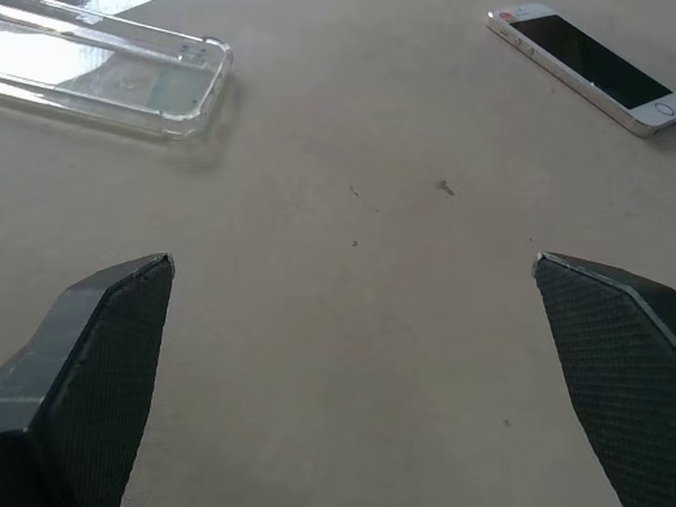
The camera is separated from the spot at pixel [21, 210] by 0.150 m.
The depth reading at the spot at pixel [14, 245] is 0.142 m.
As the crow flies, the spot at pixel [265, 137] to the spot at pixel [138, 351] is 0.133 m.
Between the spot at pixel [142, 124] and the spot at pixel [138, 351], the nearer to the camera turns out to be the spot at pixel [138, 351].
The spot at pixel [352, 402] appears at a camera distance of 0.138 m.
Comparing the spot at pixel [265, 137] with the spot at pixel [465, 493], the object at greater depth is the spot at pixel [265, 137].
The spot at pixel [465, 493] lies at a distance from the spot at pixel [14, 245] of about 0.139 m.
